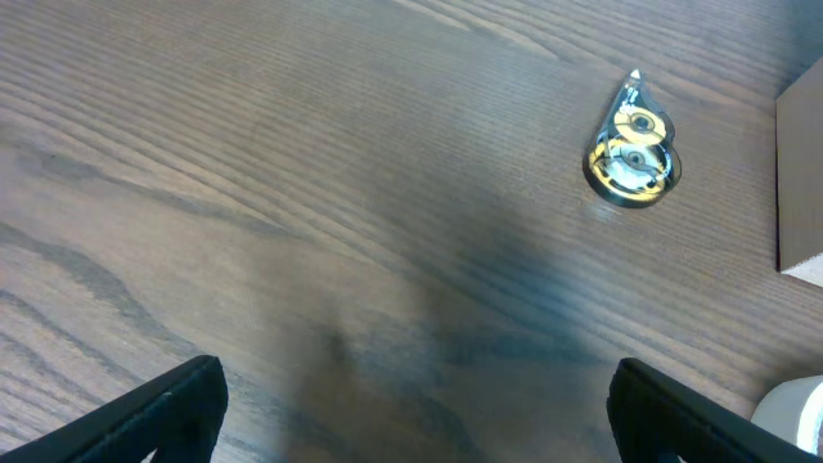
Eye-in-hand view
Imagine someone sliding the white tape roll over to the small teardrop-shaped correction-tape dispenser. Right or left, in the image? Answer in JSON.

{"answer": "left"}

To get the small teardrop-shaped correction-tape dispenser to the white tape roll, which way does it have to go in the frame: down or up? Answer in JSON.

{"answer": "down"}

